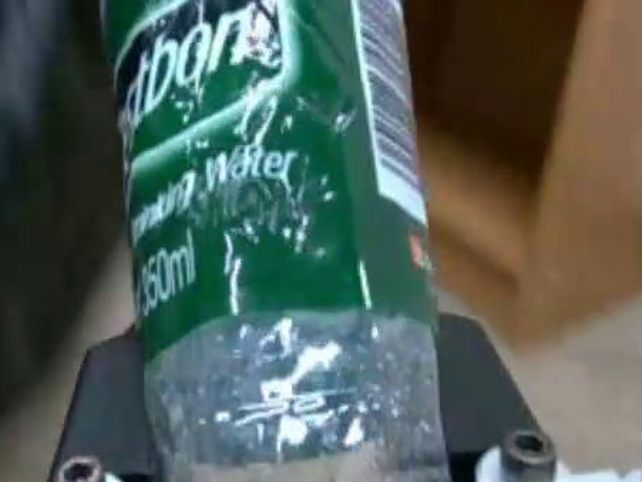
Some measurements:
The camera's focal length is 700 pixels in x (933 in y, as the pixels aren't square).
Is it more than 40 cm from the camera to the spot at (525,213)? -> Yes
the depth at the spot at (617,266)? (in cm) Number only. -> 81.5
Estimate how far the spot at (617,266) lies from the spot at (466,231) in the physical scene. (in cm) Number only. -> 17.7
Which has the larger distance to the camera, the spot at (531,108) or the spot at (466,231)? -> spot at (531,108)
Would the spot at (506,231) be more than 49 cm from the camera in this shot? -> Yes
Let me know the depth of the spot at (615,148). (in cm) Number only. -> 74.2
